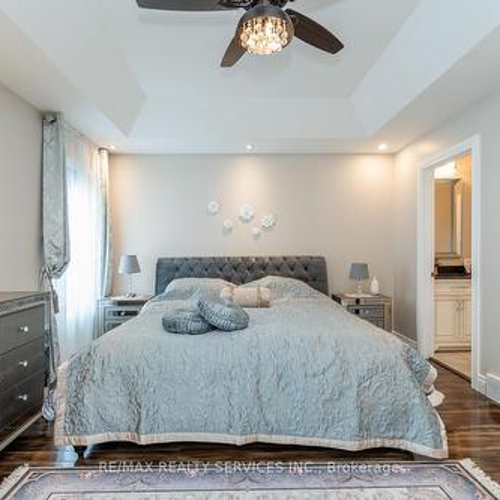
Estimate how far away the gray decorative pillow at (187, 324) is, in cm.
273.0
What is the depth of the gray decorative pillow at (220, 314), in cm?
276.0
